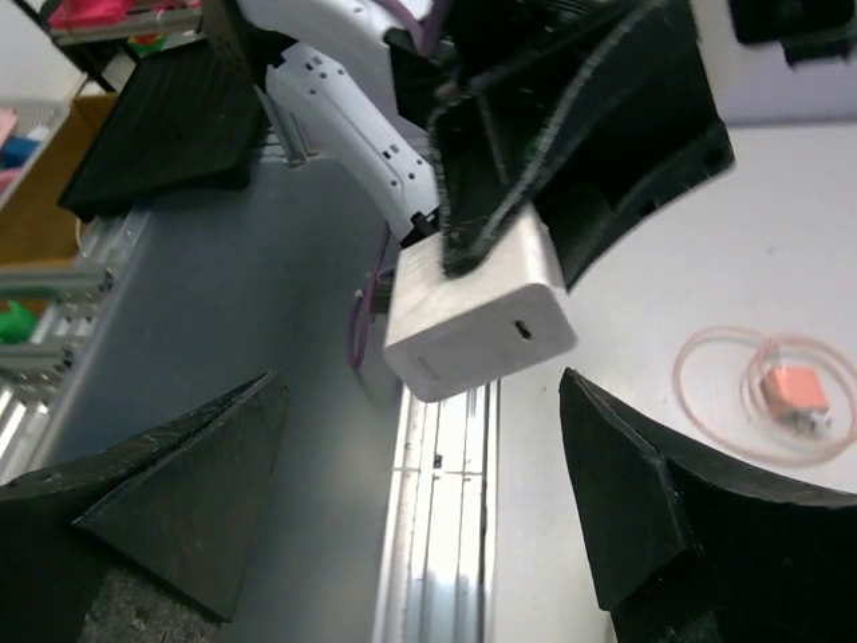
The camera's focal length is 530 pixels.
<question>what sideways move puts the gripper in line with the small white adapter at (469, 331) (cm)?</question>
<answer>right 1.4 cm</answer>
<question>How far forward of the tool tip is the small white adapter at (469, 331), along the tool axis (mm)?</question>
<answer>14 mm</answer>
